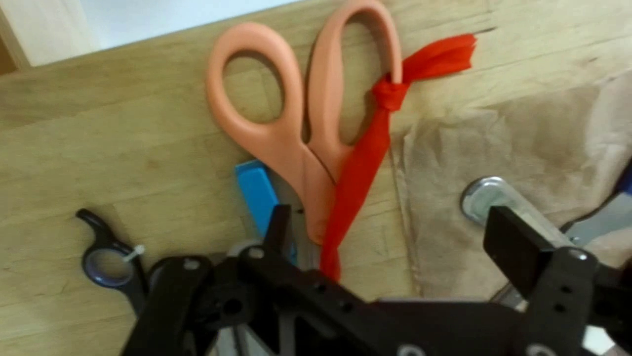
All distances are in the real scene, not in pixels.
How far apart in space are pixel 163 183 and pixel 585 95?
0.664 feet

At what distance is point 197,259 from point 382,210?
0.107m

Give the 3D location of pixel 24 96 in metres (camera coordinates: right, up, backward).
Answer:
(-0.130, 0.037, -0.160)

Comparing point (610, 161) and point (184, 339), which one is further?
point (610, 161)

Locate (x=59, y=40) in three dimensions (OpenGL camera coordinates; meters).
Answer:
(-0.199, 0.106, -0.278)

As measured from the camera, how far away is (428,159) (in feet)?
0.588

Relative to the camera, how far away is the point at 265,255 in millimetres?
114

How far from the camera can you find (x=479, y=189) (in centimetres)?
18.5

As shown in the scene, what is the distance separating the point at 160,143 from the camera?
0.171 m

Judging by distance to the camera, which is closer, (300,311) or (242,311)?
(300,311)

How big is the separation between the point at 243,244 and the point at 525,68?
0.162 metres

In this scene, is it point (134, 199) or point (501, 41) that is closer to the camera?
point (501, 41)

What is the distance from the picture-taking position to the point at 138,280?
0.195 meters

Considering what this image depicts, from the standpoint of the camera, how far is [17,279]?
0.199 metres

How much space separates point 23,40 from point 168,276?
9.54 inches

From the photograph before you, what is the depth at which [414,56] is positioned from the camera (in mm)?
158

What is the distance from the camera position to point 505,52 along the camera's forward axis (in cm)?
16.0

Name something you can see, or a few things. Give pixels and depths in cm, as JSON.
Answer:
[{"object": "pale-wood tabletop", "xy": [148, 173], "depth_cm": 17.7}]
